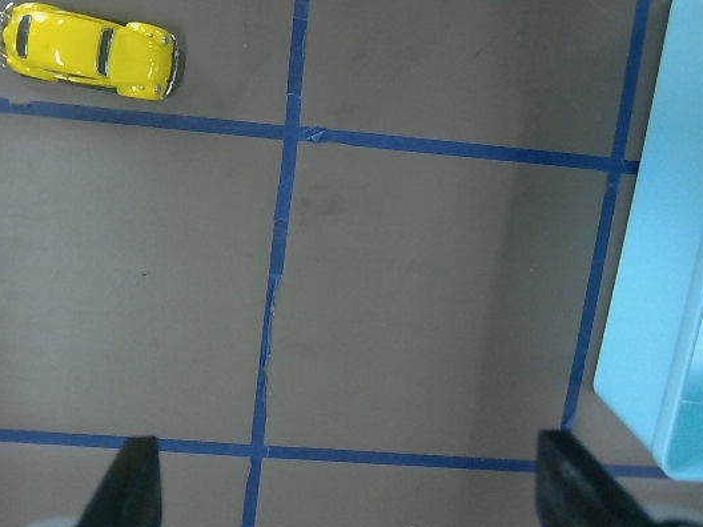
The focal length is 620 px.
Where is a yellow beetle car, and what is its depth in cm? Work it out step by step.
Pixel: (48, 43)
Opposite edges: (80, 83), (93, 18)
Apparent size = sqrt((93 - 80)^2 + (83 - 18)^2) = 66 px
True size: about 4.2 cm
Distance = focal length * true size / apparent size = 620 * 4.2 / 66 = 39.5 cm
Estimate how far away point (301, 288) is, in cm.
45.1
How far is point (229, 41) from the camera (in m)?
0.419
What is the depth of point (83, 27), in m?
0.382
